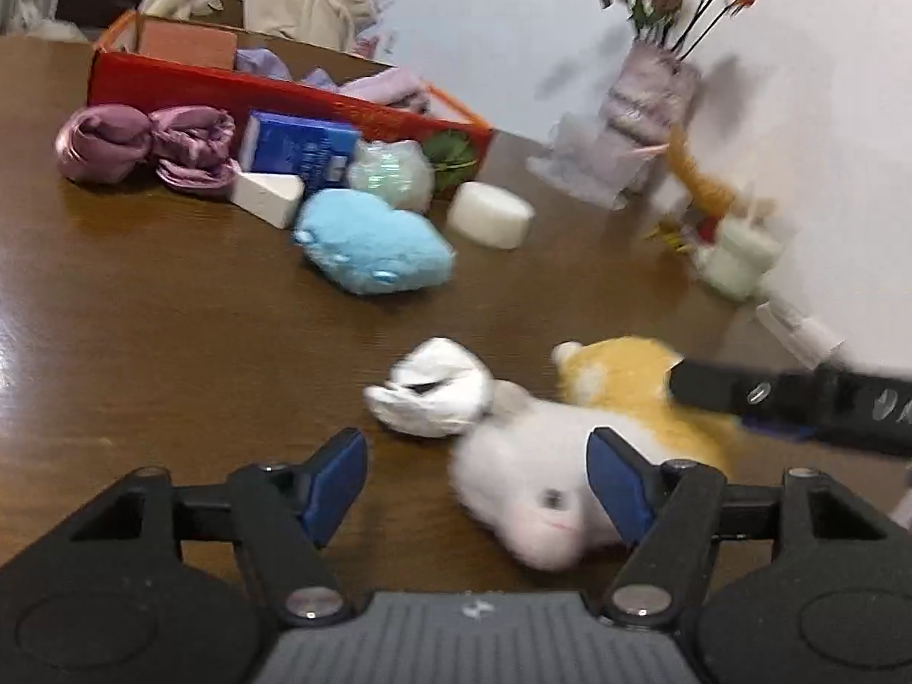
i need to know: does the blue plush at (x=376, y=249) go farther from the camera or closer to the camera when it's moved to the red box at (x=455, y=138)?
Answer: Farther.
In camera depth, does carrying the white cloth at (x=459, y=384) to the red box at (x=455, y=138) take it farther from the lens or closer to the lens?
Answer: Farther.
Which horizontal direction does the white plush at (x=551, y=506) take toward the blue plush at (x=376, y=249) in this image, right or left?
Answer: Left.
